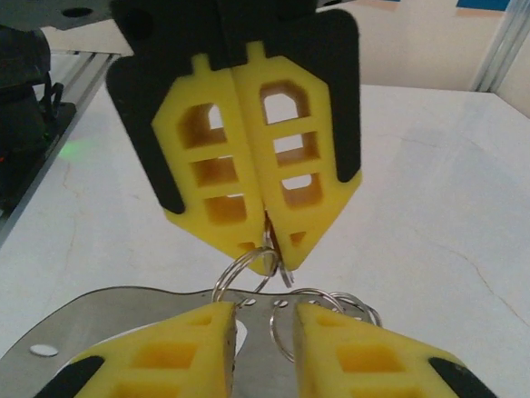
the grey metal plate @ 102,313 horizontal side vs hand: left
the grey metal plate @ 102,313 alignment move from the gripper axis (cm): left: 11.4 and down: 11.9
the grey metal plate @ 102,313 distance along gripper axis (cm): 11.6
